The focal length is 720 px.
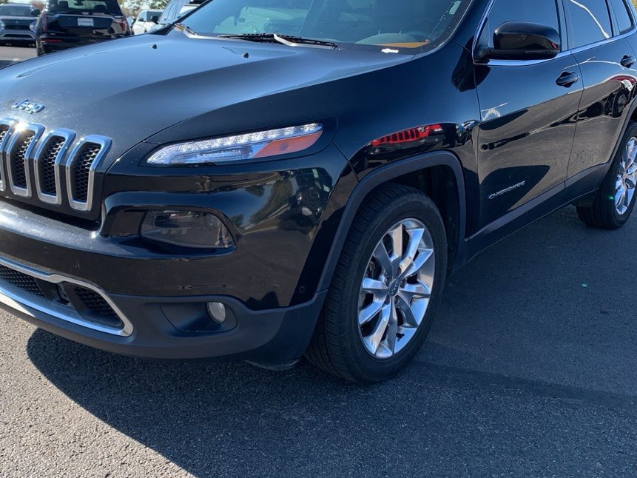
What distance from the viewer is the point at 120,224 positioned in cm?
224

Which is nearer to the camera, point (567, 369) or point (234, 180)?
point (234, 180)

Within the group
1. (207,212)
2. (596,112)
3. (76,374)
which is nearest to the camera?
(207,212)

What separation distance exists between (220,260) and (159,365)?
0.98 m

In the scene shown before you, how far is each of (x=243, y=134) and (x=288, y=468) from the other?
1.12 meters

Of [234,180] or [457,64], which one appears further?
[457,64]

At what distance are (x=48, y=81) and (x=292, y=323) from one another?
4.36 ft

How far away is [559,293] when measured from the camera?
421 centimetres

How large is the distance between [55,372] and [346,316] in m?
1.23

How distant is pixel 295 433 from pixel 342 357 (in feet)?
1.06

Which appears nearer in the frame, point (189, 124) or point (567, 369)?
point (189, 124)

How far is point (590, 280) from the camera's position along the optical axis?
4450mm

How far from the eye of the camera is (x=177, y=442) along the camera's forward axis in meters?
2.56

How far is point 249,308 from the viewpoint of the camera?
2.36 meters

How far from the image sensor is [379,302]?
9.41 ft

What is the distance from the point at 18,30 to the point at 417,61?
25123 millimetres

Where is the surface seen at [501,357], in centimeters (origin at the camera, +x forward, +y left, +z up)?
(334, -82, -53)

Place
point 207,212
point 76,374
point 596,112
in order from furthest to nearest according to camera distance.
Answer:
point 596,112, point 76,374, point 207,212

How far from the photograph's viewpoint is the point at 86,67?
2876mm

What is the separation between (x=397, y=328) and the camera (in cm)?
304

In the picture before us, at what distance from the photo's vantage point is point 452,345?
343cm

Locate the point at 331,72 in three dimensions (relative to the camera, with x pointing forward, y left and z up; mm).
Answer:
(2719, -47, 629)

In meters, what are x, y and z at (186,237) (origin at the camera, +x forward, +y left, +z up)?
(2.26, 0.41, 0.01)
